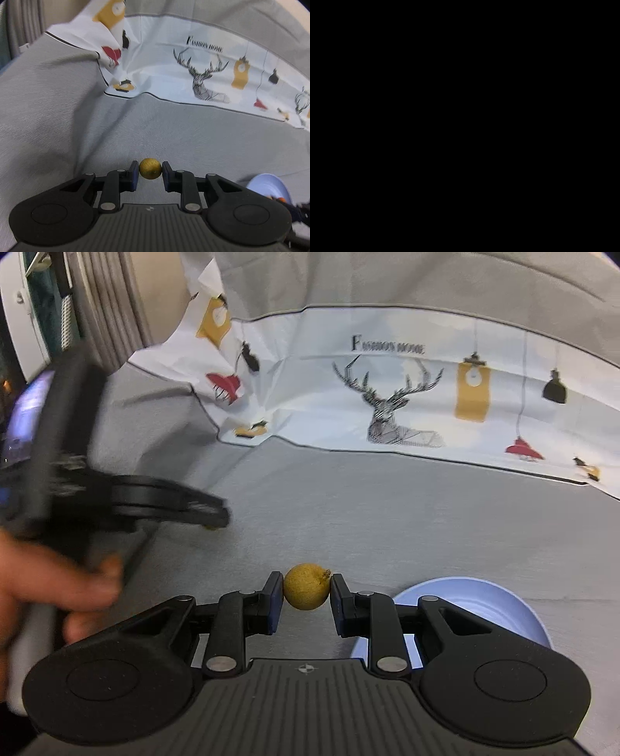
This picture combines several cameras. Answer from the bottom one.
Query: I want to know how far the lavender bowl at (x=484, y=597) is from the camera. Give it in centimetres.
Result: About 22.9 cm.
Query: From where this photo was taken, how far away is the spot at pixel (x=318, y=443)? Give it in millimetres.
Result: About 437 mm.
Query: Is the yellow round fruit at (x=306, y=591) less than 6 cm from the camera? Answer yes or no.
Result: No.
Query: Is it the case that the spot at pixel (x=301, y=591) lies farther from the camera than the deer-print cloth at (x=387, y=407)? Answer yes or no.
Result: No.
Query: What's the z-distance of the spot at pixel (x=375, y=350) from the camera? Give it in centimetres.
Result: About 43.6 cm.
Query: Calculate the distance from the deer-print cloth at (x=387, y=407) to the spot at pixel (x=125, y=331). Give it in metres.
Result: About 0.809 m.
